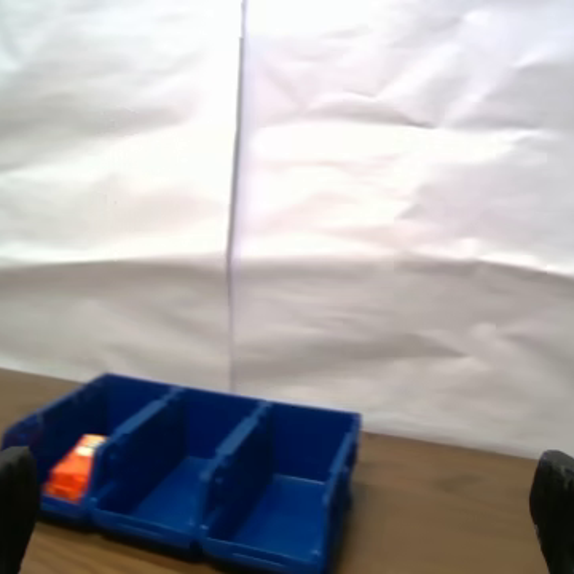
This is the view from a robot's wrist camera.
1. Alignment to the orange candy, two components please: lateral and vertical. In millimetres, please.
left: 205, down: 300
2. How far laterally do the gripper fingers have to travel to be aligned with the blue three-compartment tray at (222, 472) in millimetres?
left: 58
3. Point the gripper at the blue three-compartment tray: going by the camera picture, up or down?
down
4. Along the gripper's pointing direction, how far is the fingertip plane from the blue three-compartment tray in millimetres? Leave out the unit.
229
